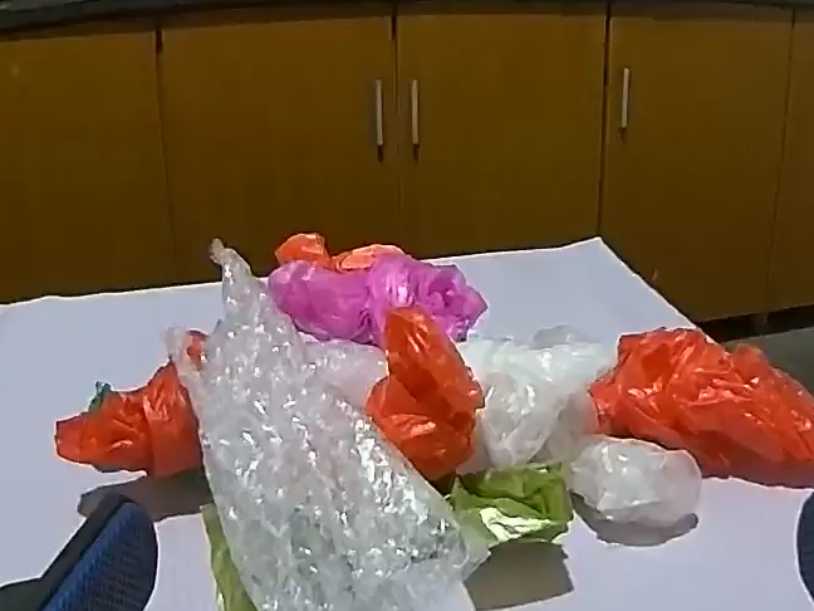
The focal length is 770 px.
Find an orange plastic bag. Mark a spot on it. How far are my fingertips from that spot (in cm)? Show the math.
Where the fingertips would meet: pixel (478, 476), depth ≈ 13.1 cm
Orange plastic bag: pixel (421, 407), depth ≈ 32.7 cm
Forward = object depth − fingertip depth = 32.7 − 13.1 = 19.6 cm
Right of the fingertips ≈ -2.5 cm
Down from the fingertips ≈ 2.2 cm
Distance = √(forward² + right² + down²) = √(19.6² + (-2.5)² + 2.2²) = 19.9 cm
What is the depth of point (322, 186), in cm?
124.5
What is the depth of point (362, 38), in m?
1.179
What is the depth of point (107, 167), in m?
1.132
